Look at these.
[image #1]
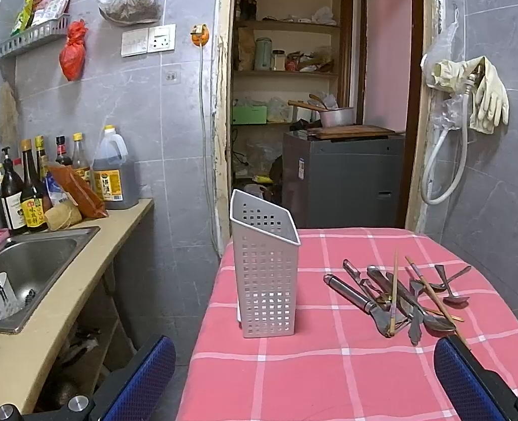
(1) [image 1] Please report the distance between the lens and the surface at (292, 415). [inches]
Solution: roughly 10.0 inches
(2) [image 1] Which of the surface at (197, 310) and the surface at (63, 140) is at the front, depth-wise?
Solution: the surface at (63, 140)
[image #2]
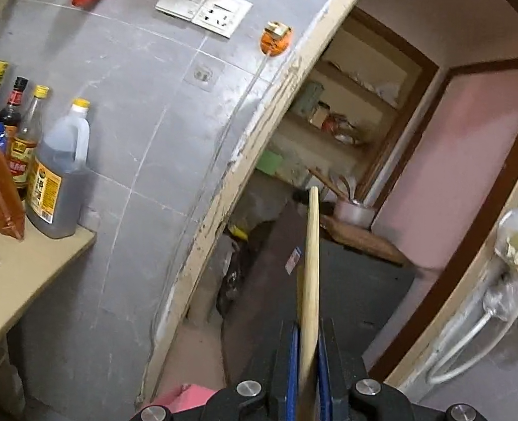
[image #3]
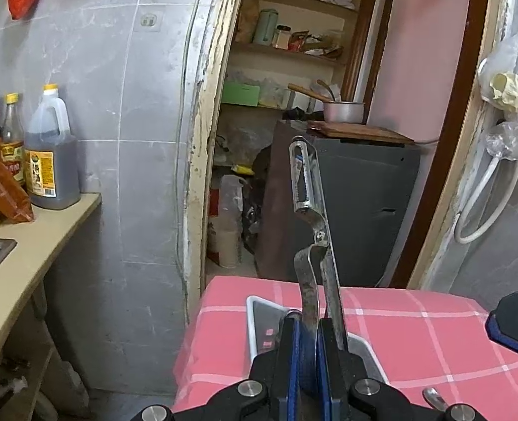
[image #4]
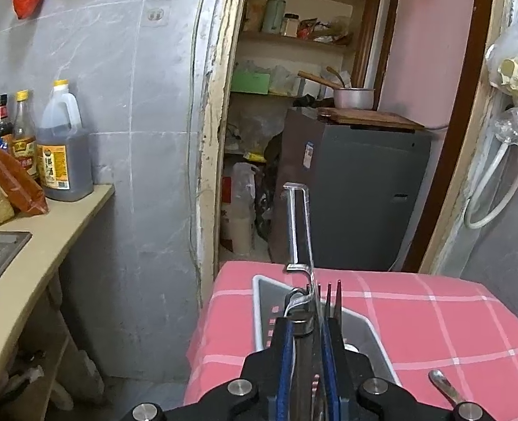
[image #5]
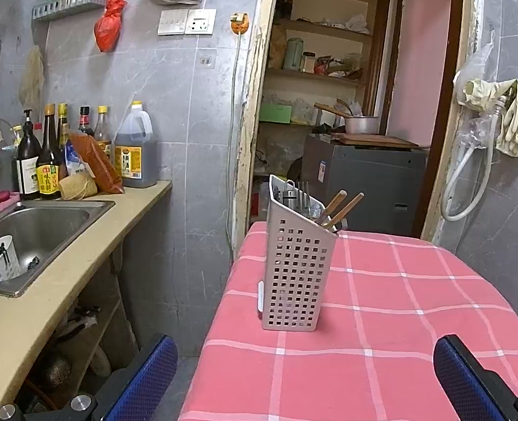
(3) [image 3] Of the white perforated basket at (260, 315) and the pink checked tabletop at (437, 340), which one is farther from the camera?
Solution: the pink checked tabletop
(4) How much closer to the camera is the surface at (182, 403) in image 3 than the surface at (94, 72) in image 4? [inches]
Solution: 12.2 inches
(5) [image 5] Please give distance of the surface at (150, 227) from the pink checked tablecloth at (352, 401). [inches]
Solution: roughly 35.5 inches
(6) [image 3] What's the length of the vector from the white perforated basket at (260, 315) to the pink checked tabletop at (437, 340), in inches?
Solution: roughly 12.5 inches
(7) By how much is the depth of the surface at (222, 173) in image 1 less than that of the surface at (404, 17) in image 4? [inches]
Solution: 14.5 inches
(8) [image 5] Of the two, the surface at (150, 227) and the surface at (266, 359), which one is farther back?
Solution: the surface at (150, 227)
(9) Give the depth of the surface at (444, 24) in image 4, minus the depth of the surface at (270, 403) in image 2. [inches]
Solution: 37.1 inches
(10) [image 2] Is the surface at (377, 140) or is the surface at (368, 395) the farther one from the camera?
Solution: the surface at (377, 140)
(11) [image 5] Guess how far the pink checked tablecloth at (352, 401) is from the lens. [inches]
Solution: roughly 9.9 inches
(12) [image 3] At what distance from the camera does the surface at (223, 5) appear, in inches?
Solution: roughly 21.3 inches
